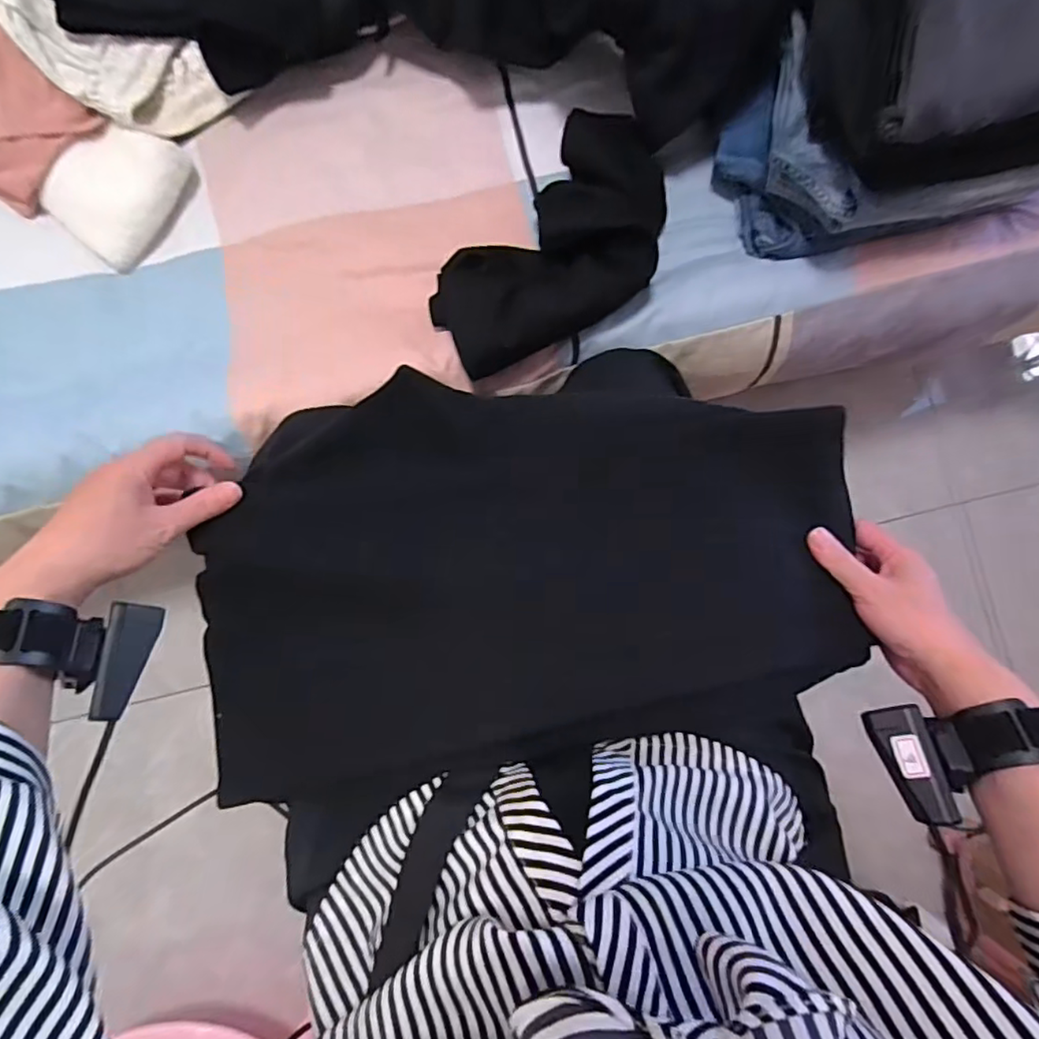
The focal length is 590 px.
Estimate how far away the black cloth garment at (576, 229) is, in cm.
56.0
